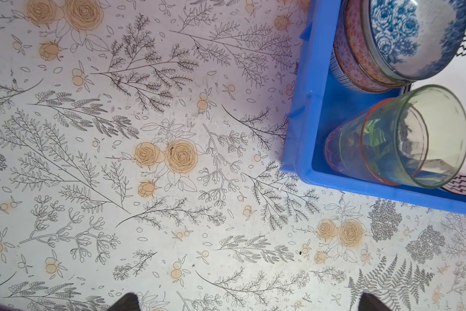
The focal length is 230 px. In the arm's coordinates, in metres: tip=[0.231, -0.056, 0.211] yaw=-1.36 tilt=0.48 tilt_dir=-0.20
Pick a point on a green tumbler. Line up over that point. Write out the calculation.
Green tumbler: at (441, 139)
Where the gripper would land: (215, 214)
Offset right in the picture ≈ 0.211 m
Offset up in the picture ≈ 0.080 m
Picture right, in the arm's axes = (cos(yaw), sin(yaw)) = (cos(-1.36), sin(-1.36)) = (0.209, -0.978)
Picture up, in the arm's axes = (-sin(yaw), cos(yaw)) = (0.978, 0.209)
Move = offset right × picture right + offset up × picture up = 0.211 × (0.209, -0.978) + 0.080 × (0.978, 0.209) = (0.122, -0.190) m
Target = tip + move = (0.231, -0.056) + (0.122, -0.190) = (0.353, -0.246) m
Length of the move = √(0.122² + (-0.190)²) = 0.226 m
Lined up already (within 0.02 m)? 0.226 ≥ 0.02, so no
